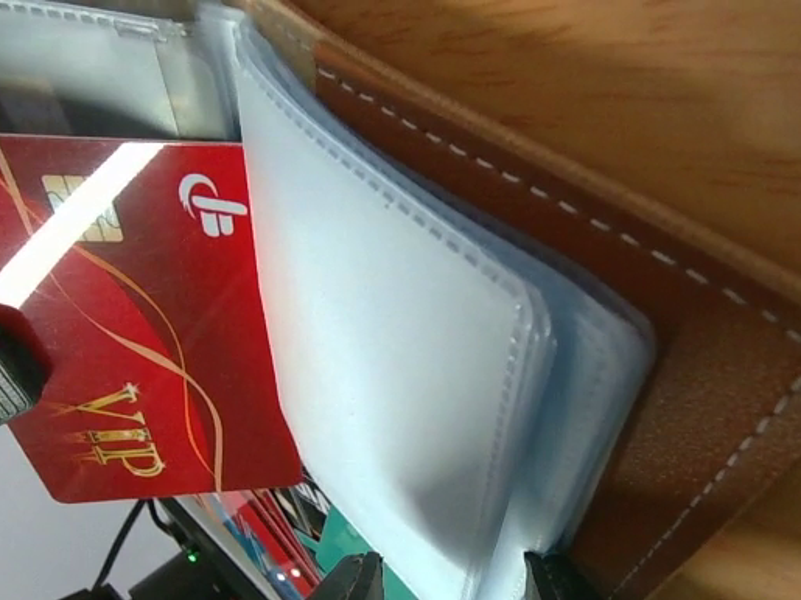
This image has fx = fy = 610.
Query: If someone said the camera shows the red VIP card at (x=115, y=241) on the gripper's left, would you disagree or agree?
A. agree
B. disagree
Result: A
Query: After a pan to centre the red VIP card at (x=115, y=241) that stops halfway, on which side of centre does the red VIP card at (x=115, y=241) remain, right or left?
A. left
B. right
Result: A
